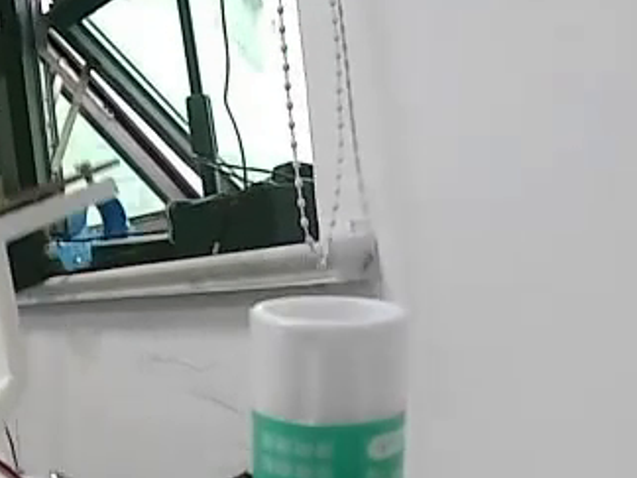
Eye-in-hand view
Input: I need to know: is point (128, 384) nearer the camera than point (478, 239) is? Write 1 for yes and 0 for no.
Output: 0
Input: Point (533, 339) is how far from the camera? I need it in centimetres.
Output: 54.7
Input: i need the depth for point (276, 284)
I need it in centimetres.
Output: 74.8
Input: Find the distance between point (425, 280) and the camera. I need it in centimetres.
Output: 62.7
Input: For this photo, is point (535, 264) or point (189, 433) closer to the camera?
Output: point (535, 264)
